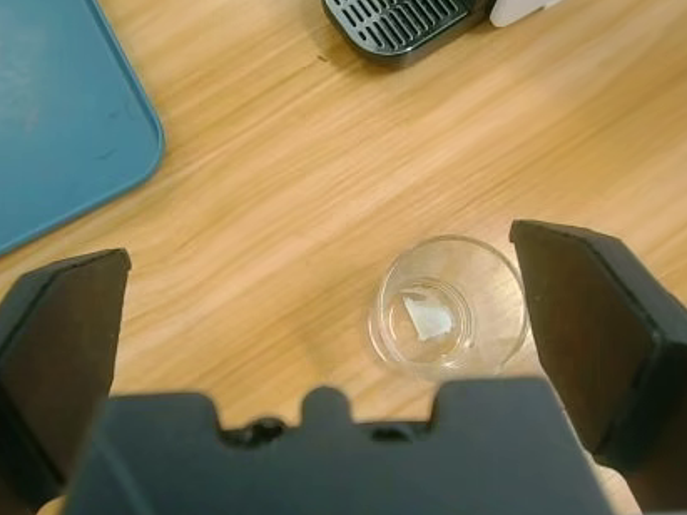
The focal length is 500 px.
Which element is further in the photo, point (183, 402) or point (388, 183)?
point (388, 183)

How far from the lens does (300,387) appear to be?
0.308 m

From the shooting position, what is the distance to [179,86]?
347 mm

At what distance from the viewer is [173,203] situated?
32.9 centimetres

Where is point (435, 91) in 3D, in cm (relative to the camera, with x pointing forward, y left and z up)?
(35.4, -6.3, 11.5)

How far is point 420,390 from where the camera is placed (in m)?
0.312

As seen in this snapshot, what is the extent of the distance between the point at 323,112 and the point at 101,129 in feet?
0.499

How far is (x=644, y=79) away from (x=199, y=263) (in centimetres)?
33.1

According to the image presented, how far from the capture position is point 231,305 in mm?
317

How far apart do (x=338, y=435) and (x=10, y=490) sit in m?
0.059

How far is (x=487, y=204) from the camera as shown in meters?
0.338

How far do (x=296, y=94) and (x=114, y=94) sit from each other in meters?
0.125

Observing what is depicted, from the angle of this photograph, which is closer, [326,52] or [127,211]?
[127,211]

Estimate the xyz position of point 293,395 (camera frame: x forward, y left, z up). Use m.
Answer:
(0.307, 0.032, -0.087)

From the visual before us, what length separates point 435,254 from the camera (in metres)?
0.329

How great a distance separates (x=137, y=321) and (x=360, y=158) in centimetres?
18.3

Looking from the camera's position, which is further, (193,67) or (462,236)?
(193,67)

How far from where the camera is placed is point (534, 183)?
343mm

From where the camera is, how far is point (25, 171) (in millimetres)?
327

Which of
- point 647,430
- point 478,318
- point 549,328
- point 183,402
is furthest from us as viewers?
point 478,318

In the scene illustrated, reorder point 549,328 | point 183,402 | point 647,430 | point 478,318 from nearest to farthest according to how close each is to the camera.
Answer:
point 183,402 < point 647,430 < point 549,328 < point 478,318

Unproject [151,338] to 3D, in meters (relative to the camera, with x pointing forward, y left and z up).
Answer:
(0.310, 0.123, -0.052)
